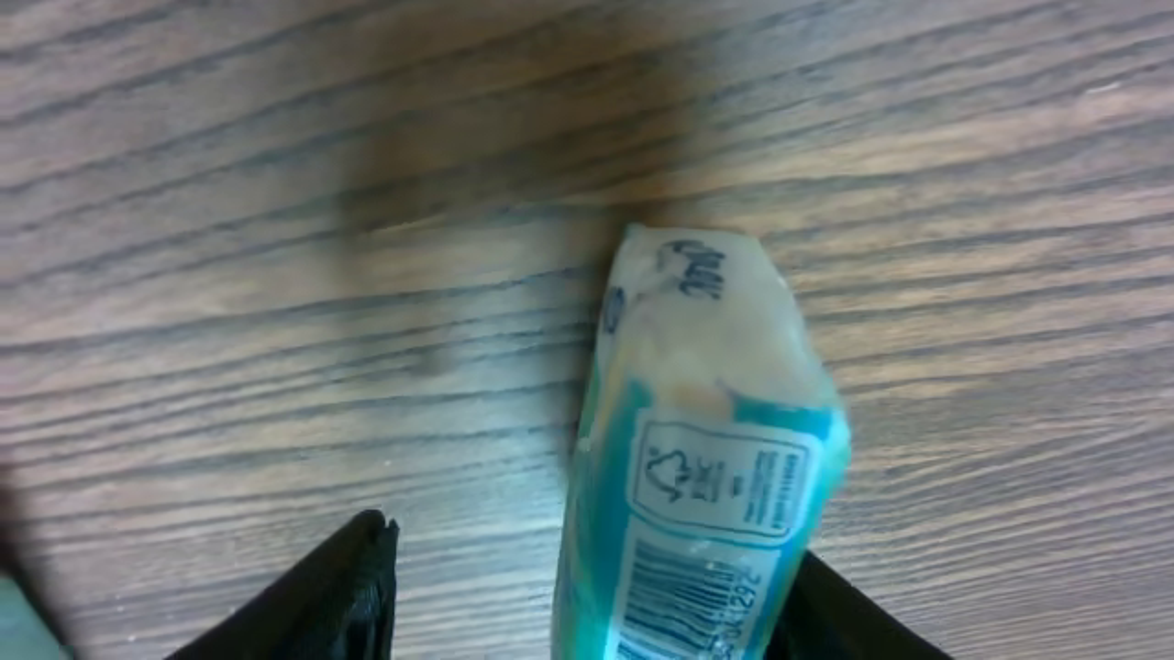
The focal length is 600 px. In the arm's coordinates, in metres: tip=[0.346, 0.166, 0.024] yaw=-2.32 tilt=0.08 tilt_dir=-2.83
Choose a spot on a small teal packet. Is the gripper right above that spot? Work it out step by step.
Small teal packet: pixel (707, 457)
Going straight down, the gripper lands at: (571, 432)
Offset right in the picture ≈ 0.012 m
Offset up in the picture ≈ 0.034 m (as if seen from straight overhead; perspective puts the point's pixel below the landing spot)
Picture right, in the arm's axes = (cos(yaw), sin(yaw)) = (cos(-2.32), sin(-2.32)) = (-0.681, -0.732)
Picture up, in the arm's axes = (-sin(yaw), cos(yaw)) = (0.732, -0.681)
Move = offset right × picture right + offset up × picture up = 0.012 × (-0.681, -0.732) + 0.034 × (0.732, -0.681) = (0.017, -0.032) m
New position = tip + move = (0.346, 0.166) + (0.017, -0.032) = (0.363, 0.134) m
Distance to move = √(0.017² + (-0.032)²) = 0.036 m
Lined up (within 0.02 m)? 0.036 ≥ 0.02, so no
